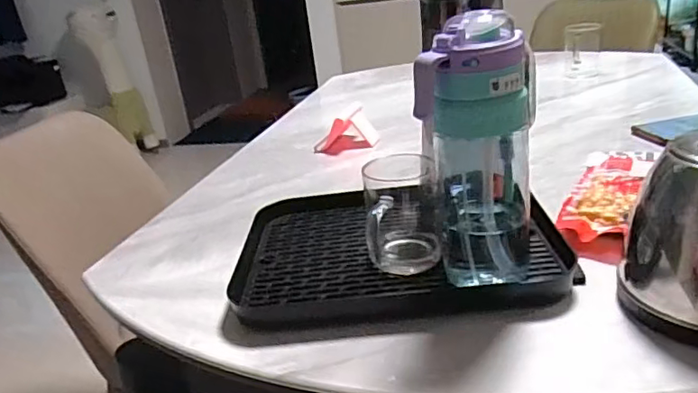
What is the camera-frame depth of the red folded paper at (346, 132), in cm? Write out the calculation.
Opposite edges: (314, 152), (369, 120)
Physical span parallel to the image plane: about 10.8 cm
Span in pixels = sqrt((369 - 314)^2 + (152 - 120)^2) = 64 px
Focal length: about 560 px
Depth = focal length * physical span / span in pixels = 560 * 10.8 / 64 = 94.5 cm
